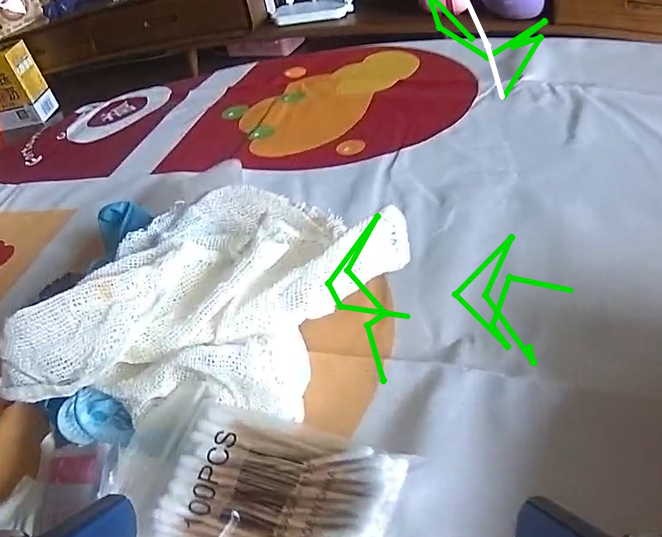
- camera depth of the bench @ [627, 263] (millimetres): 272
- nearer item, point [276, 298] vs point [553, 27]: point [276, 298]
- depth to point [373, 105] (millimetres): 441
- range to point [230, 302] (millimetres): 223
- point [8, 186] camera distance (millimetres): 480
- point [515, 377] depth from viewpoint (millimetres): 231
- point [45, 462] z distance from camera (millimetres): 218
